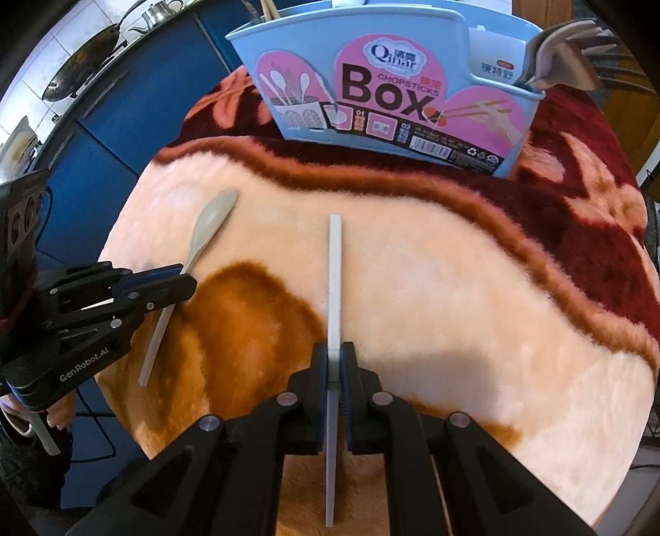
camera range to the spot at pixel (447,480) ... 5.3 cm
less depth (the spot at pixel (270,426) vs the spot at pixel (351,273)) ... The spot at pixel (270,426)
lens-to-spot at pixel (151,455) distance ... 12.7 cm
deeper object, the spot at pixel (299,278) vs the spot at pixel (265,190) ... The spot at pixel (265,190)
the spot at pixel (299,278) → the spot at pixel (270,426) length ... 8.7 cm
depth of the spot at pixel (354,306) ... 12.7 cm
